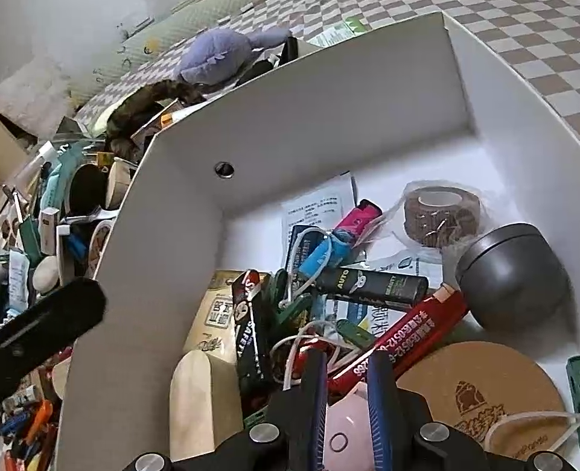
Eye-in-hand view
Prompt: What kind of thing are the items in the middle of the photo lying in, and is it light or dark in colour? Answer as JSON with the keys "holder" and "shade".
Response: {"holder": "bin", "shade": "light"}

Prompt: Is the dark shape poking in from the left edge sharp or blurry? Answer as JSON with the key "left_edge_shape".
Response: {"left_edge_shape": "blurry"}

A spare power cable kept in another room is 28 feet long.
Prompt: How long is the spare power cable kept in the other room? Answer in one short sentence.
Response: The spare power cable is 28 feet long.

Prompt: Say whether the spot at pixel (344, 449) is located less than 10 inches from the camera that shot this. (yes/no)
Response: yes

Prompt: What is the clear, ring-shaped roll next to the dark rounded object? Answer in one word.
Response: Tape

